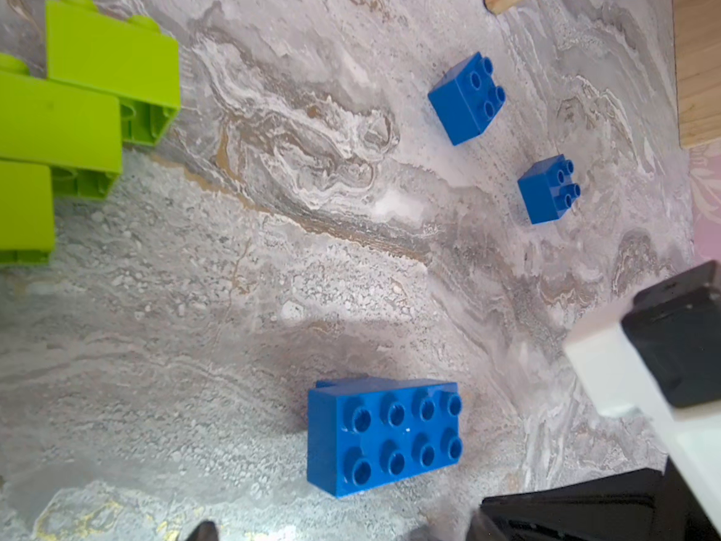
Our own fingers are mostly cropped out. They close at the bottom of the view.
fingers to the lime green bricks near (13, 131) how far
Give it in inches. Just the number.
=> 4.6
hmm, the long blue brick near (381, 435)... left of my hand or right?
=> right
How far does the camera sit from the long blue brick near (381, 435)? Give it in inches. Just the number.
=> 5.9
